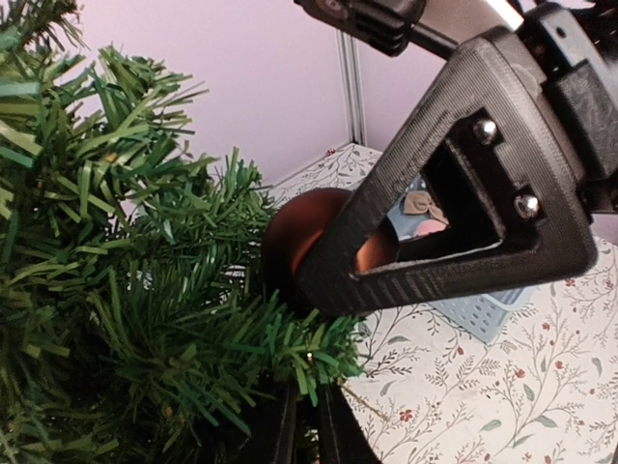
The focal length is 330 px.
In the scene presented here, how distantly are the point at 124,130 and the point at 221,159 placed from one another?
0.55 metres

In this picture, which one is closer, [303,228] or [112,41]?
[303,228]

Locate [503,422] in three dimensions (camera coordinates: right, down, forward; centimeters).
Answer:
(20.6, 20.4, 26.0)

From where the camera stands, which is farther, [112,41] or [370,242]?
[112,41]

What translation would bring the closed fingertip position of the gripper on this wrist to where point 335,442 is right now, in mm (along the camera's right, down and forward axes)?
(6, -5, -32)

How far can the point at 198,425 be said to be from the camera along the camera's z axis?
0.08 m

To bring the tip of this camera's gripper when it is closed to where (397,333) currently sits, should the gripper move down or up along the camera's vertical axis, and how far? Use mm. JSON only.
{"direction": "down", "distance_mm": 76}

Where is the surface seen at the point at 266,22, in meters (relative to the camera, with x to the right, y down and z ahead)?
(-0.075, -0.391, 0.544)

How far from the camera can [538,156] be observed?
62 mm

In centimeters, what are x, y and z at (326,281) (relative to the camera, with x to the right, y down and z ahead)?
(0.6, 1.5, 8.8)

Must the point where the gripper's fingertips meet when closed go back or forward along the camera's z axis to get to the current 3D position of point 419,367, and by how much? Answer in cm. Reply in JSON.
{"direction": "forward", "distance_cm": 24.1}

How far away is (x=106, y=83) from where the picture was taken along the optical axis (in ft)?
0.27

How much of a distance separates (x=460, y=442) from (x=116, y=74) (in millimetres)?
382

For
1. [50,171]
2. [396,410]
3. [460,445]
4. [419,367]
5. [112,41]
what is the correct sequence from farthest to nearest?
1. [112,41]
2. [419,367]
3. [396,410]
4. [460,445]
5. [50,171]

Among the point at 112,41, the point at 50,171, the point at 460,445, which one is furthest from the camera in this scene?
the point at 112,41

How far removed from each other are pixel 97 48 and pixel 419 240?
0.51 m

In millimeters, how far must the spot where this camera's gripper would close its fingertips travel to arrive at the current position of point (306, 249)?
45

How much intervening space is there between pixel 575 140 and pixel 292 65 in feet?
2.15

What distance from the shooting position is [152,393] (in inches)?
2.98

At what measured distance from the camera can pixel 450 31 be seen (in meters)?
0.10

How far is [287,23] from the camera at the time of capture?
0.57 meters

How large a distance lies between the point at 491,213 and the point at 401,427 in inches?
11.64

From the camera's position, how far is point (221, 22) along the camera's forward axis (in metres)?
0.49

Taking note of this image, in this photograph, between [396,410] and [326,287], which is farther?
[396,410]

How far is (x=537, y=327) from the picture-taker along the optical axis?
0.34 metres

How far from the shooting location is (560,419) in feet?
0.79

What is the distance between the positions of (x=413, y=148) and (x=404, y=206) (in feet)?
1.61
